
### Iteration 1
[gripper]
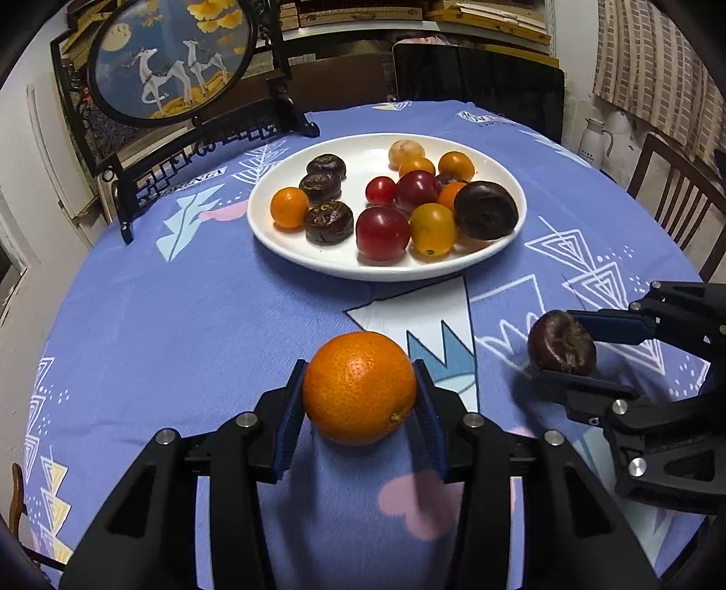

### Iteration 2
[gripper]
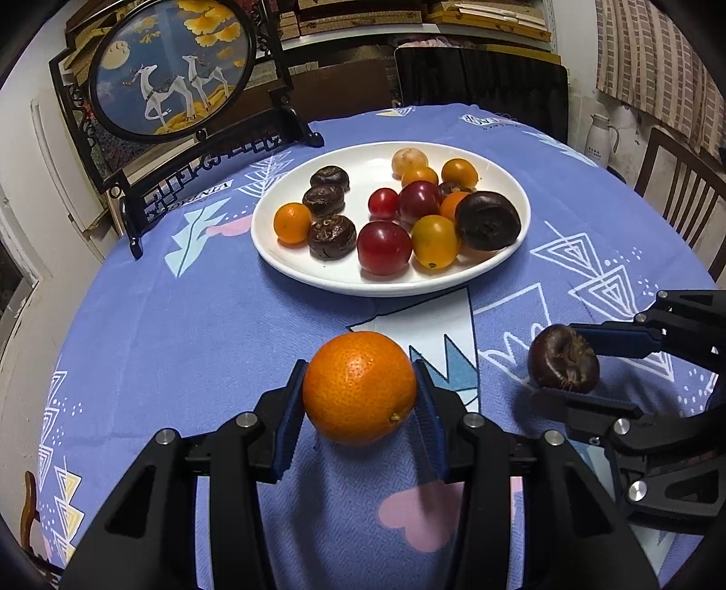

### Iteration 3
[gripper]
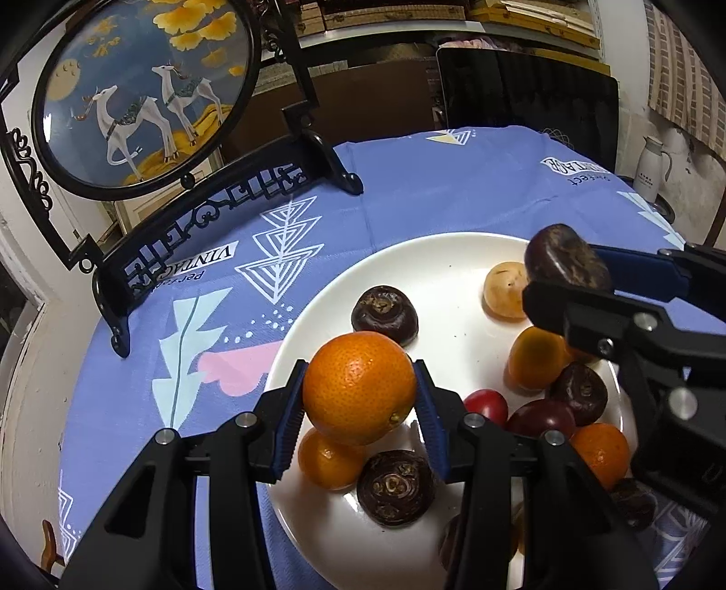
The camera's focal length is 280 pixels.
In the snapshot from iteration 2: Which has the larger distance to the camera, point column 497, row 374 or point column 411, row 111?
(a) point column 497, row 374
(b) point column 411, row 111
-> (b) point column 411, row 111
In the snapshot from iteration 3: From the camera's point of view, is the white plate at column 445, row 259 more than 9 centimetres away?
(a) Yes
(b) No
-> (a) Yes
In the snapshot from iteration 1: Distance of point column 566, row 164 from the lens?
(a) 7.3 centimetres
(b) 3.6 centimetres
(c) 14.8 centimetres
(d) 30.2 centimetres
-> (d) 30.2 centimetres
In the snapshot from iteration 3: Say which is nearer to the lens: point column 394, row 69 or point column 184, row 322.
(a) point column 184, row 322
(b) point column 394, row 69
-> (a) point column 184, row 322
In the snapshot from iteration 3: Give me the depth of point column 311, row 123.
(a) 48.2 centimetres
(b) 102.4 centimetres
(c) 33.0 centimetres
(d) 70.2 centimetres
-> (c) 33.0 centimetres
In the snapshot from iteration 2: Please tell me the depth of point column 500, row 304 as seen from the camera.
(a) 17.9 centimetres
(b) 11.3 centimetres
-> (a) 17.9 centimetres
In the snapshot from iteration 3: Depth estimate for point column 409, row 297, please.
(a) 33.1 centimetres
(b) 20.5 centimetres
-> (b) 20.5 centimetres
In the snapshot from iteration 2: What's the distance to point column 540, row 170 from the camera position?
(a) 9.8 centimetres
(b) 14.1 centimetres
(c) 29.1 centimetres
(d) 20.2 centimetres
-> (c) 29.1 centimetres
